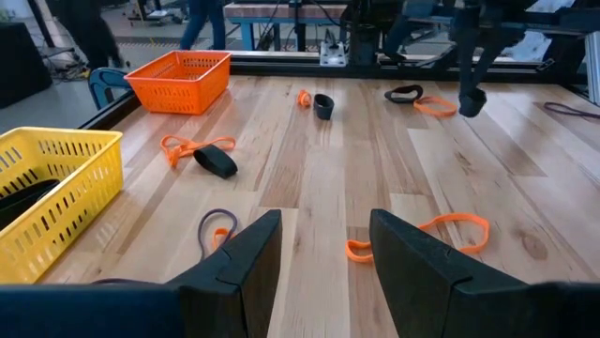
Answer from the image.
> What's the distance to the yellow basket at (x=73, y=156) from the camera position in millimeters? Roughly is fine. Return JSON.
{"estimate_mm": 301}
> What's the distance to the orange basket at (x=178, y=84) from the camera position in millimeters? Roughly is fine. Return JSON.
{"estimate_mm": 422}
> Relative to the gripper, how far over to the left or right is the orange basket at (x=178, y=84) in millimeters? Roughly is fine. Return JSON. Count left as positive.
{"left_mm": 184}
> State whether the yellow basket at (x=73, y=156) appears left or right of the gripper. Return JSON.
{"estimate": "left"}
